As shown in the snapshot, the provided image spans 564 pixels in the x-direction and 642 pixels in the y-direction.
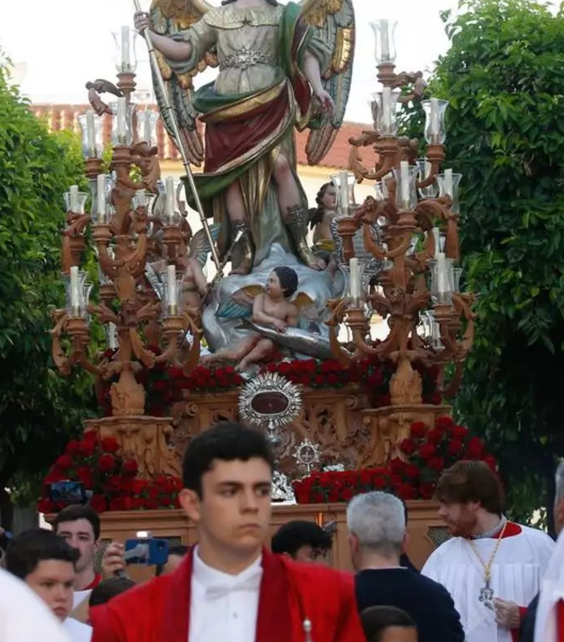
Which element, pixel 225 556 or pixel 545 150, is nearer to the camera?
pixel 225 556

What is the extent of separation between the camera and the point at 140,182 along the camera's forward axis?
723 inches

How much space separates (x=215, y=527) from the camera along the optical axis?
6746mm

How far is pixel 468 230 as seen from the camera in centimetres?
2519

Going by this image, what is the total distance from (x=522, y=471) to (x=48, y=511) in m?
11.8

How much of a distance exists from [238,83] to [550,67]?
6.36m

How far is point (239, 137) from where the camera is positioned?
20.0 metres

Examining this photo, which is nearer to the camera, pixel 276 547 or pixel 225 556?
pixel 225 556

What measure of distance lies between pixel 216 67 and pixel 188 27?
40 centimetres

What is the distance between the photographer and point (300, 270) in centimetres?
1957

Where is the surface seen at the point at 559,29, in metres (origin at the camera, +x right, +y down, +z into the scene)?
(2.86, -3.01, 26.01)

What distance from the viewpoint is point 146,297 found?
1844 cm

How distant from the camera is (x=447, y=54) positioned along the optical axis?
86.7 ft

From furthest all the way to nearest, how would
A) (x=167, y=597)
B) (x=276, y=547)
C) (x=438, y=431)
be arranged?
1. (x=438, y=431)
2. (x=276, y=547)
3. (x=167, y=597)

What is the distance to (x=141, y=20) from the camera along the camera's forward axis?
19470 mm

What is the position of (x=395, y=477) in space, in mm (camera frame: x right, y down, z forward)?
(772, 1058, 17167)

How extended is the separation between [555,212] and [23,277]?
5.94 metres

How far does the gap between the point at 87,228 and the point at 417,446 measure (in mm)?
2865

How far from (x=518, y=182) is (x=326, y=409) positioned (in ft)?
24.0

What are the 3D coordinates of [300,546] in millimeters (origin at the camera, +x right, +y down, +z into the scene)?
(75, 940, 10558)

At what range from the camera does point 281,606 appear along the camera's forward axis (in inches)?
263

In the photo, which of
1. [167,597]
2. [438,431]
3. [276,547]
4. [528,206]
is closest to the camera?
[167,597]
